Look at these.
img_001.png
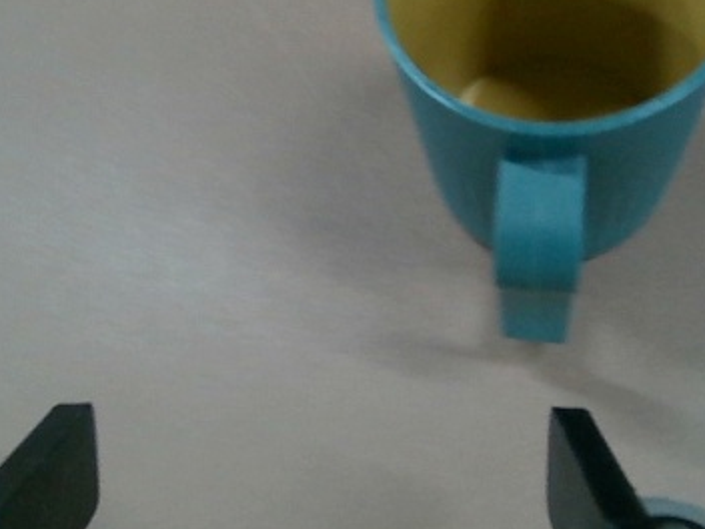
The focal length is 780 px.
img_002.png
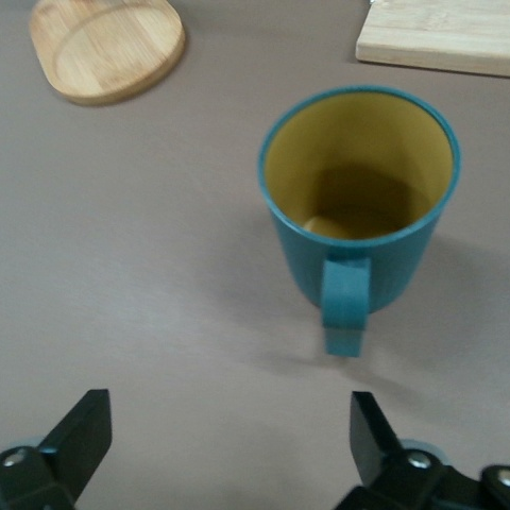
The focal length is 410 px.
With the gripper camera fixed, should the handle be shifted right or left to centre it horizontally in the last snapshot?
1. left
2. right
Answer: 1
